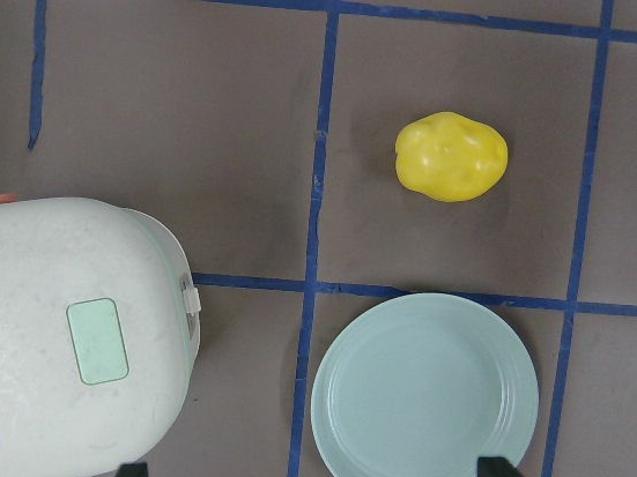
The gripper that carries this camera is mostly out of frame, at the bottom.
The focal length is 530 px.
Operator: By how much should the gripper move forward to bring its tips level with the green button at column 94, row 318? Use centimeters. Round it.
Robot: 13 centimeters
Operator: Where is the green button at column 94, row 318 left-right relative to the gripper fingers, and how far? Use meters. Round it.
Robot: left: 0.11 meters
